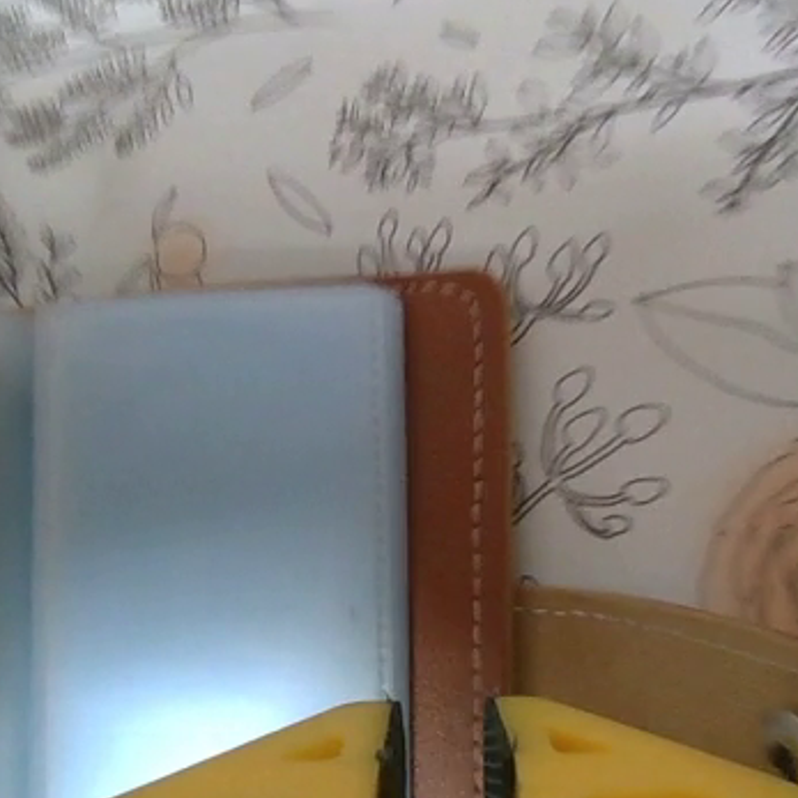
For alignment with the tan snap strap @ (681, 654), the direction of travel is right.
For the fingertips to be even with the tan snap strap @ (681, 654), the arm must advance 1.5 centimetres.
